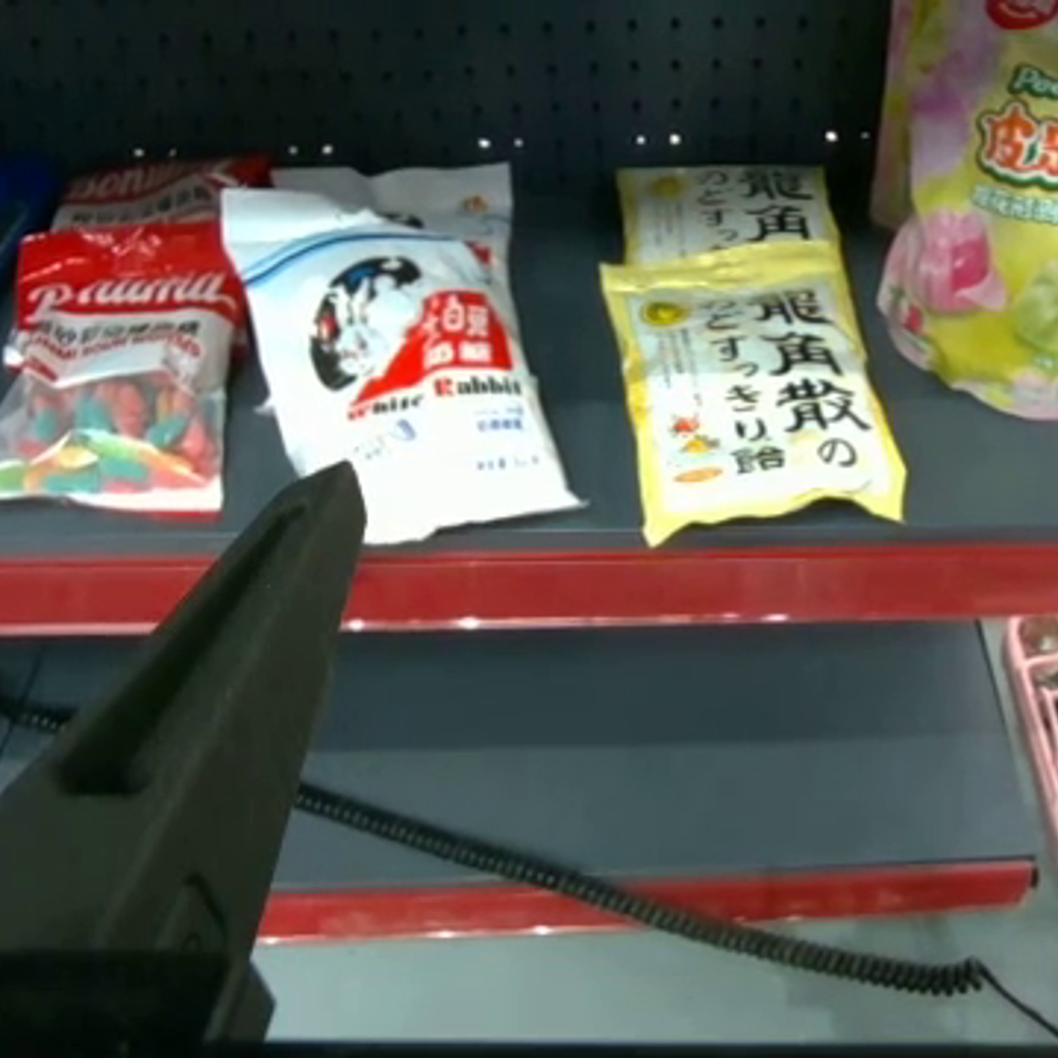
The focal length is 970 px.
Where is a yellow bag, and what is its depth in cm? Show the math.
Pixel: (759, 415)
Endpoints: (631, 412), (866, 376)
Span in pixels = sqrt((866 - 631)^2 + (412 - 376)^2) = 238 px
True span ≈ 12.0 cm
Depth = focal length * true span / span in pixels = 970 * 12.0 / 238 = 48.9 cm
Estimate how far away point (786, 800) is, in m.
0.763
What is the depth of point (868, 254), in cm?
57.7
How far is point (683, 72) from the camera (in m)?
0.564
